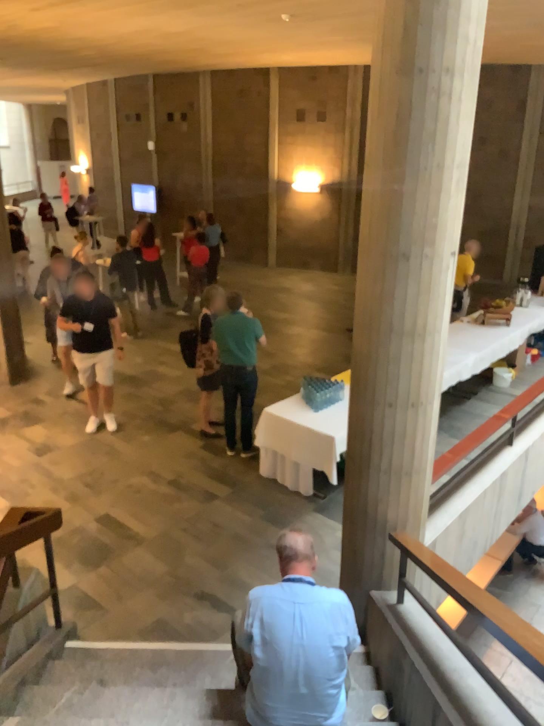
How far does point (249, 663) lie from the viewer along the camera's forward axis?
305cm

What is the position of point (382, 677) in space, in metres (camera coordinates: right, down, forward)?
(0.60, 1.74, 3.28)

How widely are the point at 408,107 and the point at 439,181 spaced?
40cm

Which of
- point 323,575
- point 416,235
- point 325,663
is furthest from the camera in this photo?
point 323,575

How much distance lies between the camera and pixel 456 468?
4.73 meters

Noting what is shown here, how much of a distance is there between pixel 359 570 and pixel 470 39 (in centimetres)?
301

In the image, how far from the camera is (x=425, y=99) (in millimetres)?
2912

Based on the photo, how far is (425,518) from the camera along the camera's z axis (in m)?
4.52

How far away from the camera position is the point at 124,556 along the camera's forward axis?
194 inches

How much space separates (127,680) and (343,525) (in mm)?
1516

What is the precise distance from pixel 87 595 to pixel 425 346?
9.90 feet

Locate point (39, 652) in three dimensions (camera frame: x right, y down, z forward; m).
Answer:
(-1.35, 1.73, 3.55)

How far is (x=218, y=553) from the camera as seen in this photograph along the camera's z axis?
4984 mm

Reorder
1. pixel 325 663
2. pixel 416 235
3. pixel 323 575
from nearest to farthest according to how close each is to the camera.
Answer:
pixel 325 663 < pixel 416 235 < pixel 323 575

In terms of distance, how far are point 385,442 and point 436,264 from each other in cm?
106

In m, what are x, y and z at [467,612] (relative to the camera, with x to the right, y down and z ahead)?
(0.76, 0.99, 2.35)

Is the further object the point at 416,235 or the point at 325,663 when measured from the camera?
the point at 416,235

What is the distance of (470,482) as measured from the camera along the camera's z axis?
4.75 m

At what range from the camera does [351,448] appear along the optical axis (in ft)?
11.9

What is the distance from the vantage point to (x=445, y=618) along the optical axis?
8.07 ft

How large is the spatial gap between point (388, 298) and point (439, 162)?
28.5 inches

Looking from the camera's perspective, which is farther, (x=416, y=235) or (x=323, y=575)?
(x=323, y=575)
